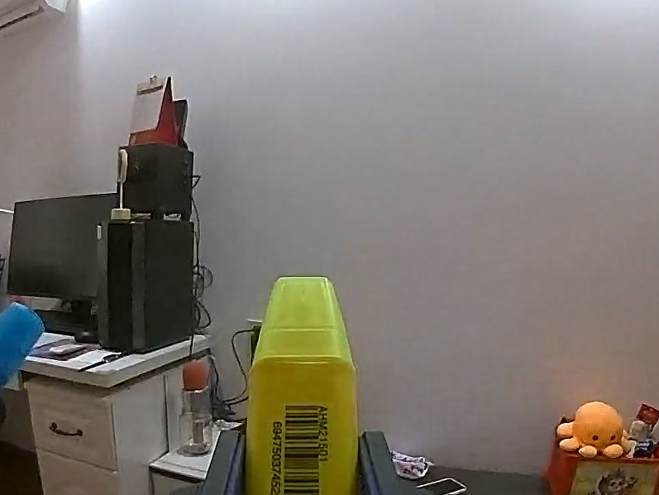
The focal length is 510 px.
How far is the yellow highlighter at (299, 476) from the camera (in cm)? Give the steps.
True size ≈ 2.3 cm
Edge pixels: (246, 476), (356, 478)
Size in the image = √((356 - 246)² + (478 - 476)²) = 110 px
Distance from the camera = focal length · true size / size in the image = 510 · 2.3 / 110 = 10.7 cm
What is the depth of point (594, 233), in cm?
124.7
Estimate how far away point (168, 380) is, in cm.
140.0
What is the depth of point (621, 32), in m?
1.119
